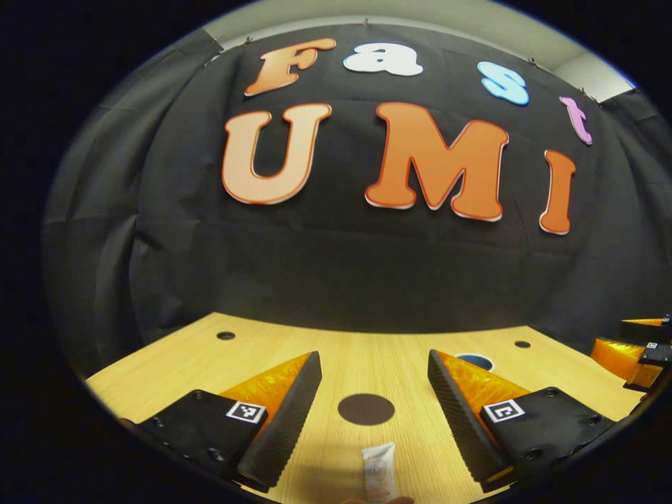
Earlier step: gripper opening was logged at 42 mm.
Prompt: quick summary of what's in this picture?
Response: A fisheye view of two gripper fingers over a light wooden table with a dark disc and a small white packet or tube on it, and a black curtain behind with letters spelling "Fast UMI".

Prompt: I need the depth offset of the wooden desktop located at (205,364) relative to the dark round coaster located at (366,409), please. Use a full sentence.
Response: The additional distance from the camera to the wooden desktop located at (205,364), beyond the dark round coaster located at (366,409), is 3.1 inches.

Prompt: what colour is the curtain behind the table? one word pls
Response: Black

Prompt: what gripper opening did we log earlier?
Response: The gripper opening was logged at 42 mm.

